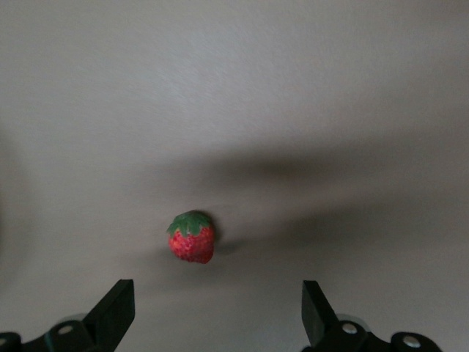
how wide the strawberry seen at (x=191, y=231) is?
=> Best guess: 3.1 centimetres.
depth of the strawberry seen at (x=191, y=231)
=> Roughly 19.2 centimetres from the viewpoint.
